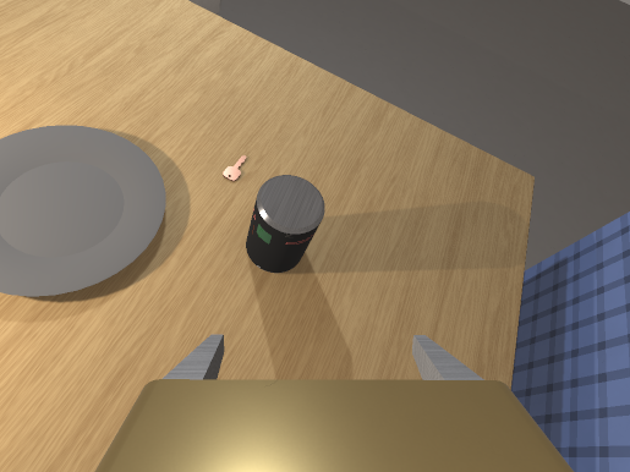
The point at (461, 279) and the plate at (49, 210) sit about 53.1 centimeters from each other.
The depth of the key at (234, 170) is 54.1 centimeters.
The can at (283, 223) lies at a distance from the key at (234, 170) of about 18.3 centimeters.
